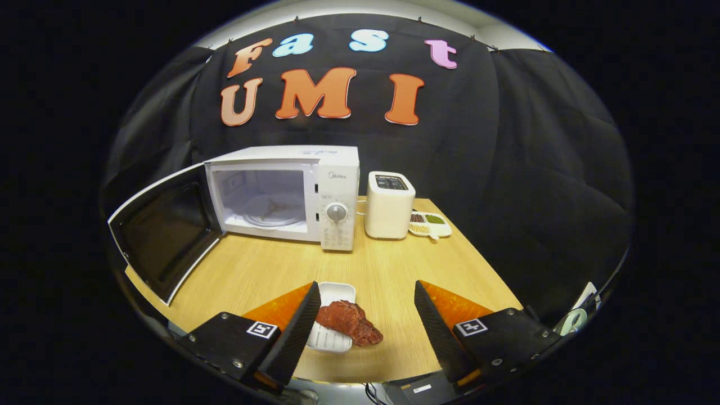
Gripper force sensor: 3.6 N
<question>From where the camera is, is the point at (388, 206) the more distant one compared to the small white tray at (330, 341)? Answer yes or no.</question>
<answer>Yes</answer>
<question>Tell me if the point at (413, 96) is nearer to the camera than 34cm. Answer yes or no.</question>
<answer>No</answer>
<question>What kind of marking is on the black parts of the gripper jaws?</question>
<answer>Small black-and-white square markers</answer>
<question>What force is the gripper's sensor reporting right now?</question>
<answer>The gripper's force sensor is reporting 3.6 N.</answer>
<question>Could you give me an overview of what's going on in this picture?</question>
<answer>A two-jawed gripper is held over a light wooden table, with a reddish-brown piece of food on a white tray between its jaws. Farther back are an open white microwave, a rounded white appliance and a small divided dish. Behind them hangs a black curtain with colourful letters on it.</answer>
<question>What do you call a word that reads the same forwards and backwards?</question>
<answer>A word that reads the same in both directions is called a palindrome.</answer>
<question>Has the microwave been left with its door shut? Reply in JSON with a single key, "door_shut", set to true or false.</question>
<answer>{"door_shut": false}</answer>
